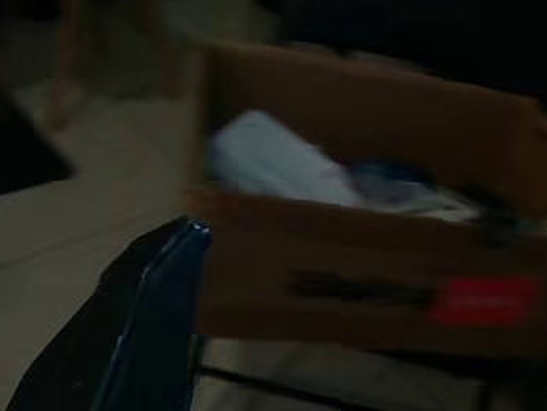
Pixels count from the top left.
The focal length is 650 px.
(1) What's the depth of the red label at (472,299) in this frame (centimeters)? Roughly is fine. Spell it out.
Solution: sixty-four centimetres
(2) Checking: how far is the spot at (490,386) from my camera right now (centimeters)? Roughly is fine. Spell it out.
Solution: eighty-eight centimetres
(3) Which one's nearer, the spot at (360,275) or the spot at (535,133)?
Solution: the spot at (360,275)
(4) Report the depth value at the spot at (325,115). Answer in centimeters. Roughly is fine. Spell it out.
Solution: eighty-five centimetres
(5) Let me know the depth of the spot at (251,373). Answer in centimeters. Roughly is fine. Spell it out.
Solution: one hundred ten centimetres
